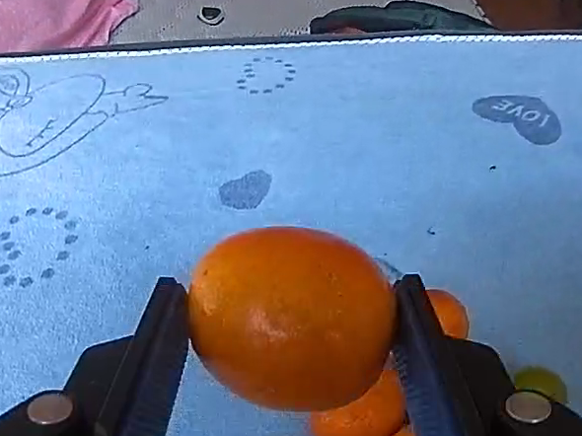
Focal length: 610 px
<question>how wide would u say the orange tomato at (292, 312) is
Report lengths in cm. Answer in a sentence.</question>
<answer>The estimated width of the orange tomato at (292, 312) is 3.8 centimeters.</answer>
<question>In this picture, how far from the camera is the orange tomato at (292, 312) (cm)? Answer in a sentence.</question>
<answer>Along the camera's viewing axis, the orange tomato at (292, 312) is 10.5 centimeters out.</answer>
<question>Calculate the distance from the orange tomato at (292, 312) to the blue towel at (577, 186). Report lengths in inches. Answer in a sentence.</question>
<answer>The 3D distance between the orange tomato at (292, 312) and the blue towel at (577, 186) comes to 12.4 inches.</answer>
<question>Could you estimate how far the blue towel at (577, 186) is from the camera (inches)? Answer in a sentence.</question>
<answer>The blue towel at (577, 186) lies at roughly 14.2 inches from the camera.</answer>
